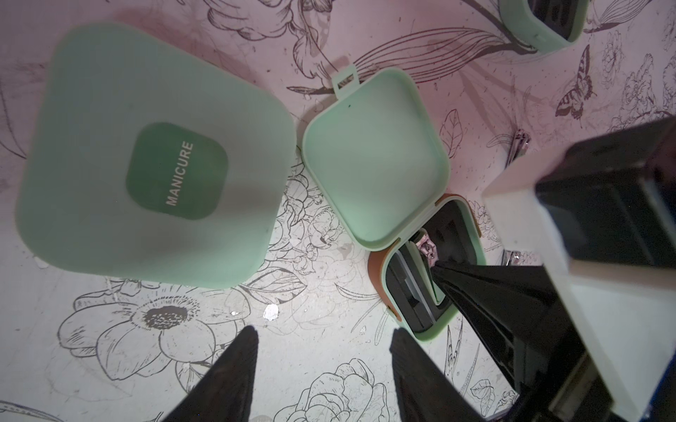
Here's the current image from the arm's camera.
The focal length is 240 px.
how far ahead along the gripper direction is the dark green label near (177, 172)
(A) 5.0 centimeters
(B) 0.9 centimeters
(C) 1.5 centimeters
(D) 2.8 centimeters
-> A
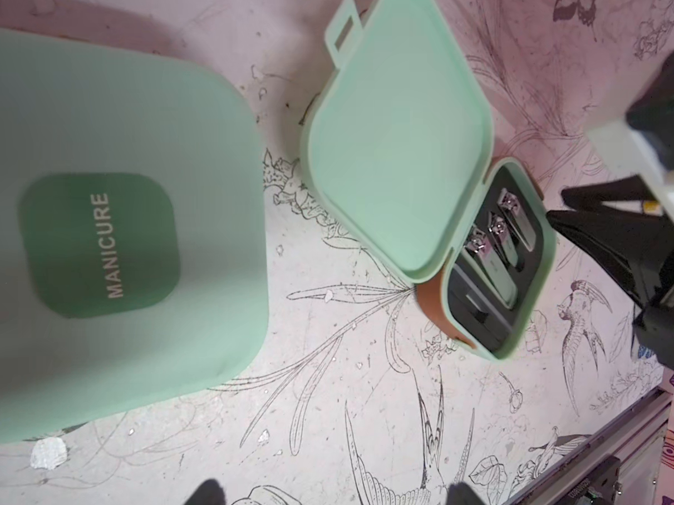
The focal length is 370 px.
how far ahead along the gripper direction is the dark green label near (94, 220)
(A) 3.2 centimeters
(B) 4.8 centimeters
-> B
